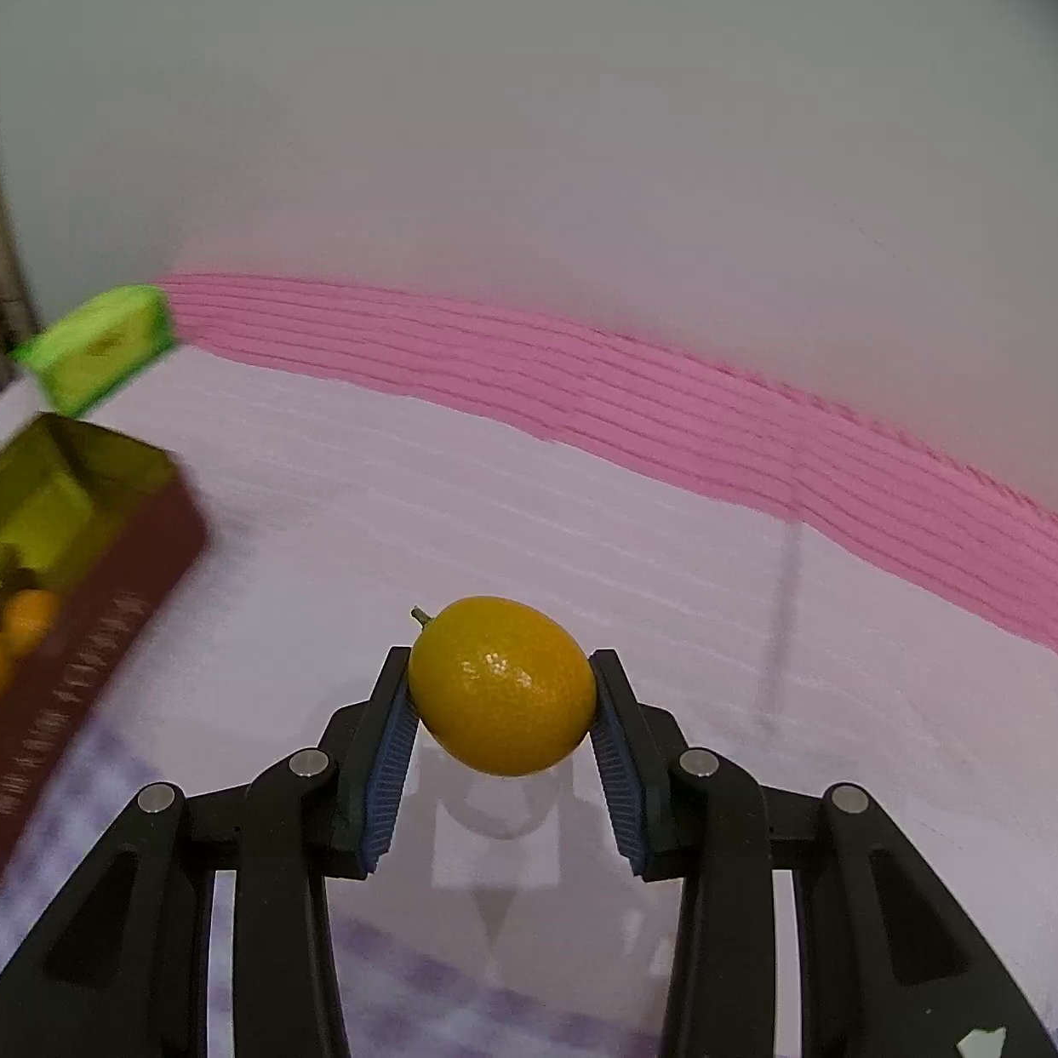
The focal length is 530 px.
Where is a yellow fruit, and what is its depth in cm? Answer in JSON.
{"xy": [502, 687], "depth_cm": 9.5}
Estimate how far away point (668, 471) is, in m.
0.274
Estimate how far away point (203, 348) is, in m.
0.369
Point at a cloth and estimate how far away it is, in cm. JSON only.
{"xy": [502, 929], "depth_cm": 13.1}
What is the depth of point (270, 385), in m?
0.328
